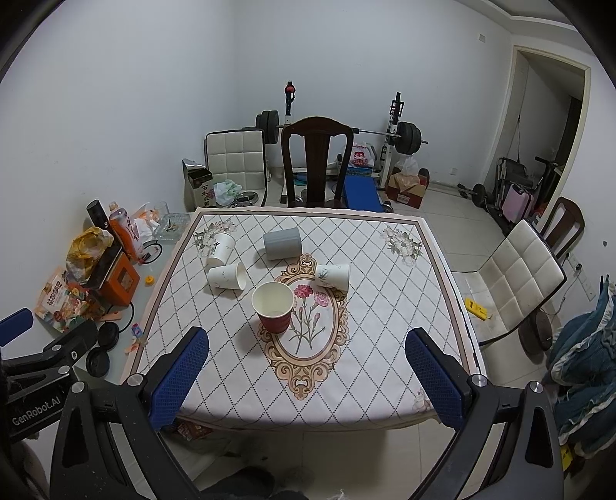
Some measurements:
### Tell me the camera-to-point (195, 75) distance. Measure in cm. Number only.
95.3

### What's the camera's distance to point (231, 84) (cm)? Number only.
152.9

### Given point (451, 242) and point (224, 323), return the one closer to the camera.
point (224, 323)

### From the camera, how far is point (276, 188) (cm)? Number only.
230.1

